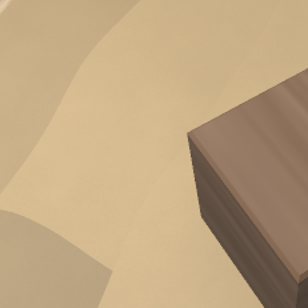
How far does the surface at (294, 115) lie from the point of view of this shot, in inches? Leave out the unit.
7.0
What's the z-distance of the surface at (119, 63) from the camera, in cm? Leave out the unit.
26.5
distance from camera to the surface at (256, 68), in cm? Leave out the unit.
25.5
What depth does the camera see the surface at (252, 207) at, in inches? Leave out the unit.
6.5
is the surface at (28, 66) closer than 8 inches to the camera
no
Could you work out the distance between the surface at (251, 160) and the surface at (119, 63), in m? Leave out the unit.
0.107
